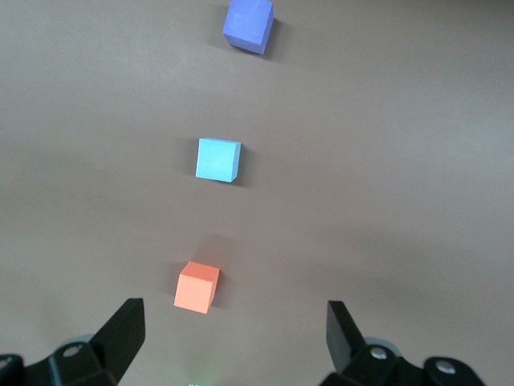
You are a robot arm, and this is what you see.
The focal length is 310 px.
Question: Horizontal and vertical move so the jaws point at the blue block near (218,154)?
Answer: 49 mm left / 83 mm up

Question: lateral delta fingertips to the orange block near (198,277)
Answer: 91 mm left

Question: How far ahead of the fingertips, in the direction they point, is the blue block near (218,154)?
Answer: 333 mm

Question: Along the gripper's forward direction, how far do the fingertips have left to the orange block near (198,277)?
Answer: 369 mm

